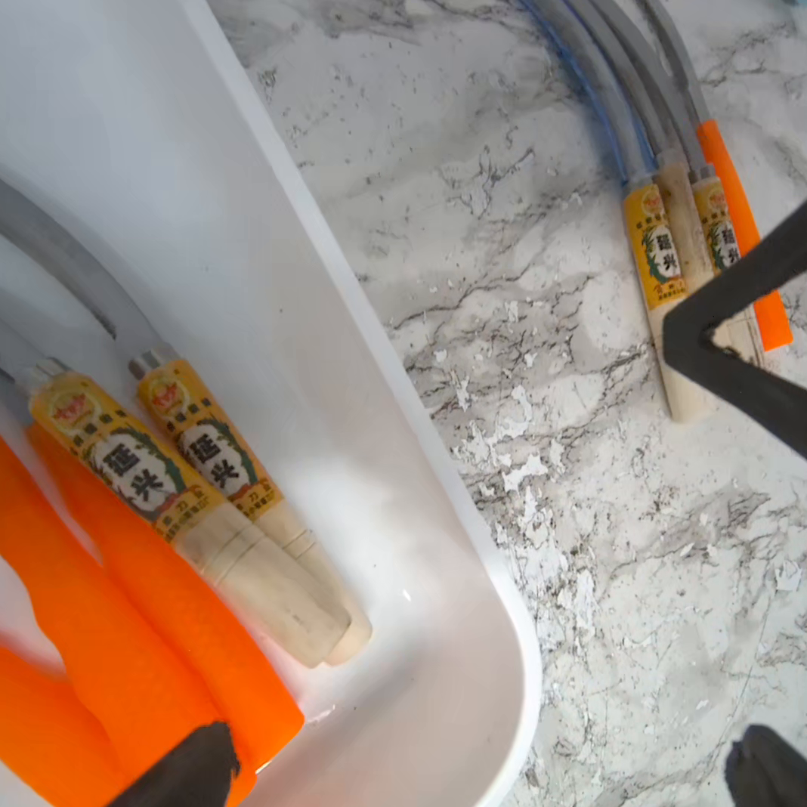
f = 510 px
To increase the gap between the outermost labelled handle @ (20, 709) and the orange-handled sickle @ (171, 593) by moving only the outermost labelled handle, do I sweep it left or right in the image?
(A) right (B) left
B

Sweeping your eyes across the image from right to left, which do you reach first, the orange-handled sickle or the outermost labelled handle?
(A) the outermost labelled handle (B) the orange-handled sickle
B

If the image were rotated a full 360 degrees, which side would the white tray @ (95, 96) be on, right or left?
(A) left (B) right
A

